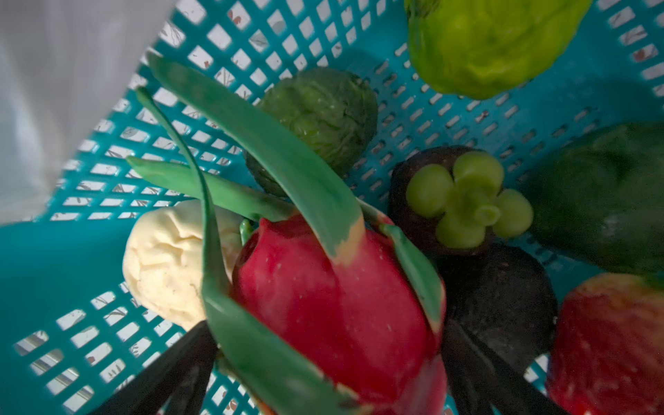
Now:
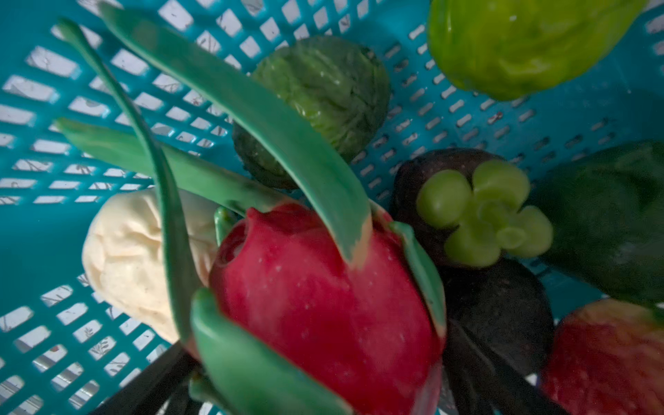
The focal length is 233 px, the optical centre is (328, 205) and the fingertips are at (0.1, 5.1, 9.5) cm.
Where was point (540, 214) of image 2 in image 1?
[518, 195]
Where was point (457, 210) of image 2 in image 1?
[442, 199]
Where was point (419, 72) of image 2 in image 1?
[407, 83]
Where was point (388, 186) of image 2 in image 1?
[388, 187]
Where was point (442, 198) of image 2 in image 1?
[427, 189]
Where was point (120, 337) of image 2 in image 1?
[155, 338]
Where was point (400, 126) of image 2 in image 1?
[395, 131]
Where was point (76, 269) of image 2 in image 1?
[118, 277]
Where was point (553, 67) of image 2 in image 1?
[515, 66]
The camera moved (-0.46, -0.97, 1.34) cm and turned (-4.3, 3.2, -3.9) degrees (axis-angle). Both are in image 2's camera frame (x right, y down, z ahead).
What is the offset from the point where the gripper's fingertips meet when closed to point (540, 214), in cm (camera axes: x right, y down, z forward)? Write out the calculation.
In image 1: (518, 195)
Lens distortion: small
With the camera's turn undone = (518, 195) rotated by (4.3, -3.2, 3.9) degrees = (499, 190)
Disparity in x = 499 - 540 = -41 px
Pixels from centre = 499 - 328 = 171 px
Depth = (focal length * move right - pixels from centre * move ahead) / disparity = (233 * (-0.46) - 171 * 1.34) / (-41) = (-107.18 - 229.14) / (-41) = -336.32 / (-41) = 8.2 cm
Right of the camera = (x - centre x) * depth / focal length = (540 - 328) * 8.2 / 233 = 7.5 cm
Down from the camera = (y - centre y) * depth / focal length = (214 - 205) * 8.2 / 233 = 0.3 cm
Offset = (right, down, depth) - fingertips = (7.5, 0.3, 8.2) - (0.1, 5.1, 9.5) = (7.4, -4.8, -1.3) cm
Is that point where the fingertips would close? no
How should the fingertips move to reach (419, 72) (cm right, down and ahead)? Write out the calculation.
In image 1: (407, 83)
Lens distortion: small, but non-square pixels can throw off triangulation
Depth by eye ~ 13.4 cm
Right of the camera ~ 5.2 cm
Down from the camera ~ -7.1 cm
Offset = (right, down, depth) - fingertips = (5.2, -7.1, 13.4) - (0.1, 5.1, 9.5) = (5.1, -12.2, 3.9) cm
Is that point where the fingertips would close? no
